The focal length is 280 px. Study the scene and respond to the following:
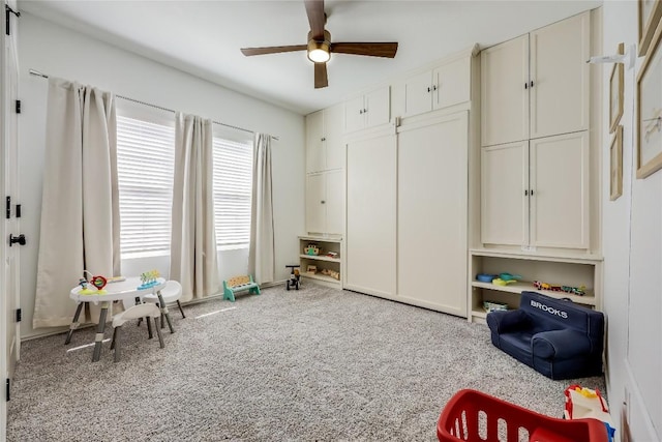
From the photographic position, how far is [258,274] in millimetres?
4121

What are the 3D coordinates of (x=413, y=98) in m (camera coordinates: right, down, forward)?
(0.97, -1.44, 3.34)

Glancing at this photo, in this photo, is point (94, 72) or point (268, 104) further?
point (268, 104)

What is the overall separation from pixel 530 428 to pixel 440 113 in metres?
2.90

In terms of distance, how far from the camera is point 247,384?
180 centimetres

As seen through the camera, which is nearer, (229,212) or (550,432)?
(550,432)

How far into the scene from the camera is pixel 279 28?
8.70ft

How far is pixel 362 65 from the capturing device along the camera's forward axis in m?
3.26

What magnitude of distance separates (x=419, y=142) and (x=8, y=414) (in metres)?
3.80

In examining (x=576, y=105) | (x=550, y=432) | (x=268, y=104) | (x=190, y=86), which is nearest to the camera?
(x=550, y=432)

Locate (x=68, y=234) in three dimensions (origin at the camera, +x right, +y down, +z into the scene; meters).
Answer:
(-2.37, 0.12, 2.57)

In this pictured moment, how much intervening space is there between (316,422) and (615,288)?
5.95 feet

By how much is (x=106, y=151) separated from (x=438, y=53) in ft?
11.5

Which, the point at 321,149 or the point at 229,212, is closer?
the point at 229,212

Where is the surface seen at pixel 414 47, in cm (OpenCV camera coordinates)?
(85, -177, 290)

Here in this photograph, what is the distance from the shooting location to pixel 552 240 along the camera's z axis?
2.54 m

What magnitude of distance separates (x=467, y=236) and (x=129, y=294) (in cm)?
306

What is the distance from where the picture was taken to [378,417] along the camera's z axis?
4.90 feet

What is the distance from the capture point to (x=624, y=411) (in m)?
1.10

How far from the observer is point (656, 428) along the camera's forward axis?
28.1 inches

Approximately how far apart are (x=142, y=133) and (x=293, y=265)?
8.77 ft

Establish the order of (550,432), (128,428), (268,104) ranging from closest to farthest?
(550,432) → (128,428) → (268,104)

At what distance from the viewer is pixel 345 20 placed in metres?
2.52
